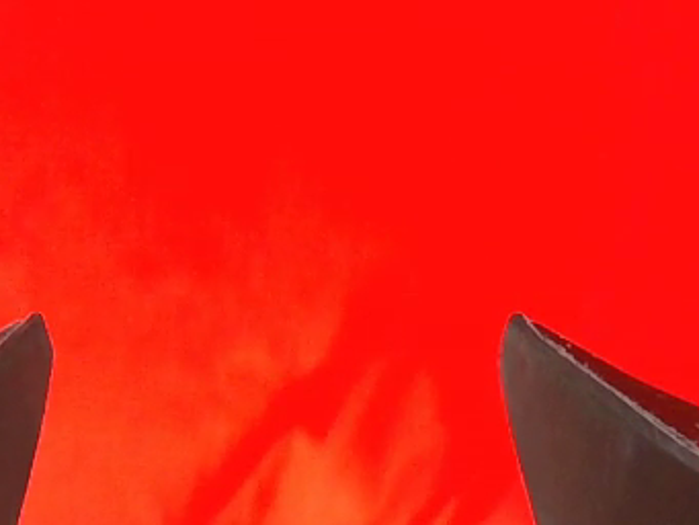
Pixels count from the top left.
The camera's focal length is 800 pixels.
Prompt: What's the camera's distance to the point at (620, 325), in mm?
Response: 278 mm

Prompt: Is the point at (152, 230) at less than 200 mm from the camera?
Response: no

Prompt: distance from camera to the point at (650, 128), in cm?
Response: 25.7 cm

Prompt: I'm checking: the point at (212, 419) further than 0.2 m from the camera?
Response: yes

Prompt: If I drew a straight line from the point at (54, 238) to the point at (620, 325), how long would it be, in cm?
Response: 22.4 cm

